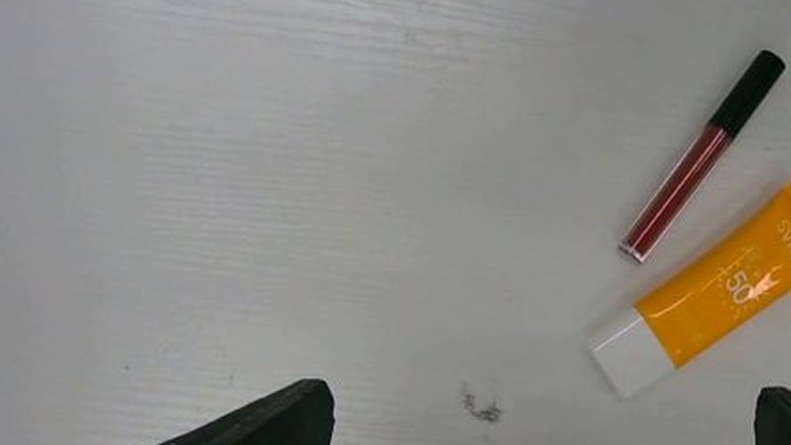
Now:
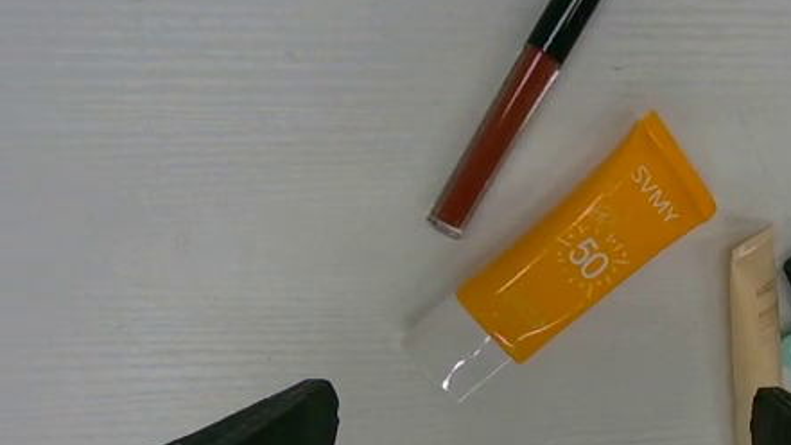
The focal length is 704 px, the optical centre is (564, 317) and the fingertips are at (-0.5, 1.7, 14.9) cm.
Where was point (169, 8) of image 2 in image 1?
[462, 74]
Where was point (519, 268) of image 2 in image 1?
[688, 288]
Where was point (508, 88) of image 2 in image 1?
[694, 153]
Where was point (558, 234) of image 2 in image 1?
[720, 264]
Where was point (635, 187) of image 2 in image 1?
[779, 236]
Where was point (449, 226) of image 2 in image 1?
[635, 253]
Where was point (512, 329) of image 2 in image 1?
[676, 338]
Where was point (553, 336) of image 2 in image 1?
[705, 348]
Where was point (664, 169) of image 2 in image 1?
out of view
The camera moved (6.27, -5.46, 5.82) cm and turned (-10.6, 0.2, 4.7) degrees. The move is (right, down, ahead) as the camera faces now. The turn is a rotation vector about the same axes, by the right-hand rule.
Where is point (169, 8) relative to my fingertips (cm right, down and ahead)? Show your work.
In image 1: (462, 74)
Lens distortion: small
With the camera's turn undone = (462, 74) rotated by (10.6, -0.2, -4.7) degrees = (424, -73)
Shift in x = 424 − 169 = 255 px
Pixels from centre = 424 − 564 = -140 px
Depth = (focal length × move right − pixels from centre × move ahead) / shift = (704 × 6.27 − (-140) × 5.82) / 255 = (4414.08 − (-814.8)) / 255 = 5228.88 / 255 = 20.5 cm
Right of the camera ≈ -11.7 cm
Down from the camera ≈ -9.2 cm
Offset = (right, down, depth) − fingertips = (-11.7, -9.2, 20.5) − (-0.5, 1.7, 14.9) = (-11.2, -10.9, 5.6) cm
Between the fingers? no
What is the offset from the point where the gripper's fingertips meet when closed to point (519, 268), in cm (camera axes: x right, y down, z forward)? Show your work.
In image 1: (688, 288)
Lens distortion: small
With the camera's turn undone = (688, 288) rotated by (10.6, -0.2, -4.7) degrees = (680, 145)
Shift in x = 680 − 519 = 161 px
Pixels from centre = 680 − 564 = 116 px
Depth = (focal length × move right − pixels from centre × move ahead) / shift = (704 × 6.27 − 116 × 5.82) / 161 = (4414.08 − 675.12) / 161 = 3738.96 / 161 = 23.2 cm
Right of the camera = (x − centre x) × depth / focal length = (519 − 564) × 23.2 / 704 = -1.5 cm
Down from the camera = (y − centre y) × depth / focal length = (268 − 317) × 23.2 / 704 = -1.6 cm
Offset = (right, down, depth) − fingertips = (-1.5, -1.6, 23.2) − (-0.5, 1.7, 14.9) = (-1.0, -3.3, 8.3) cm
Between the fingers? no
